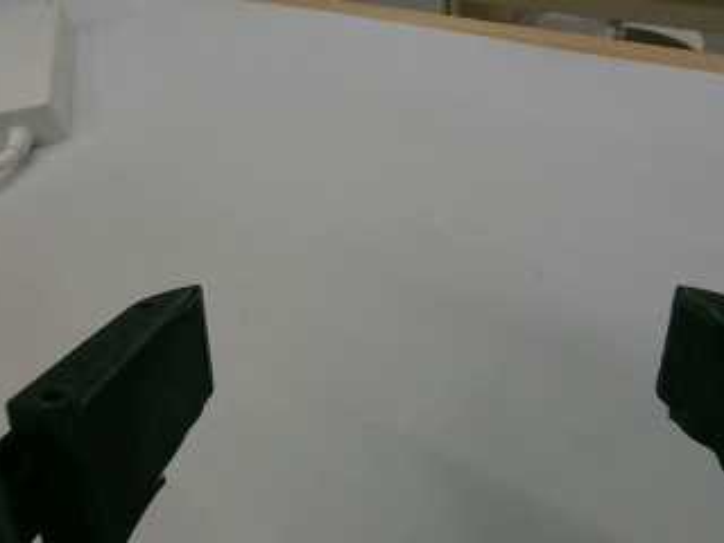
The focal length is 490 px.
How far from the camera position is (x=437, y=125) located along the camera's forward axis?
28.4 centimetres

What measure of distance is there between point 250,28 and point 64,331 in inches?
12.84

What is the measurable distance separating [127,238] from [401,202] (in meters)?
0.13

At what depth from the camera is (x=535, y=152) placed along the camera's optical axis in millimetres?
257

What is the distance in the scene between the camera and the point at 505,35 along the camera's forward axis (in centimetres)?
40.1

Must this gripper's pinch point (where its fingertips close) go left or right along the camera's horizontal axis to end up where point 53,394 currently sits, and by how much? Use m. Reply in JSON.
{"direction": "left", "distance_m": 0.052}

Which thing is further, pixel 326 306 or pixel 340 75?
pixel 340 75

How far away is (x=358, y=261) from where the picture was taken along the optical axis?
8.17 inches

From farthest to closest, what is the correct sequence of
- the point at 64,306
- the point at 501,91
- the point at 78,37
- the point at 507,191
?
the point at 78,37 → the point at 501,91 → the point at 507,191 → the point at 64,306

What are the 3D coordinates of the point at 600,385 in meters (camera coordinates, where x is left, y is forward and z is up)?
(-0.078, 0.157, -0.038)

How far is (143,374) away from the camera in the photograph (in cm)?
7.1

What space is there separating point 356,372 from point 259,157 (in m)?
0.15

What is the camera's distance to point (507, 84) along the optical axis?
316mm

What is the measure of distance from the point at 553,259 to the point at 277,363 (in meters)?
0.12

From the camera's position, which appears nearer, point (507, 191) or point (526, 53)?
point (507, 191)

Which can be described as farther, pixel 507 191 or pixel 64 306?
pixel 507 191

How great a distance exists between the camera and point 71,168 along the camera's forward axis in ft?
0.91

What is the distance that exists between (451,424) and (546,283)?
7.3 cm

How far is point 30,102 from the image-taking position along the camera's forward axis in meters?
0.28

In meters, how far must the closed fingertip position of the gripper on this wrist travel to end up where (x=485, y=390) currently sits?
0.06

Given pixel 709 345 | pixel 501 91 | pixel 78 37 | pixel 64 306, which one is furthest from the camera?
pixel 78 37

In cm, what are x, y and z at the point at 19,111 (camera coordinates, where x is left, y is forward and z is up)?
(19.0, 28.2, 8.9)

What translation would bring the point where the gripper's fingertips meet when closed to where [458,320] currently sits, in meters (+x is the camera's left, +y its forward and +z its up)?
(-0.021, 0.069, -0.012)

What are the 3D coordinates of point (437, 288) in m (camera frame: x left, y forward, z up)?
(-0.030, 0.193, -0.007)

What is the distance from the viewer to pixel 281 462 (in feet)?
0.49

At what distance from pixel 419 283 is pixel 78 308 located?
0.14 m

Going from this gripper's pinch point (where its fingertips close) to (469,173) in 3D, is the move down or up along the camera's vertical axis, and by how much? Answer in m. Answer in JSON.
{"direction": "up", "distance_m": 0.056}
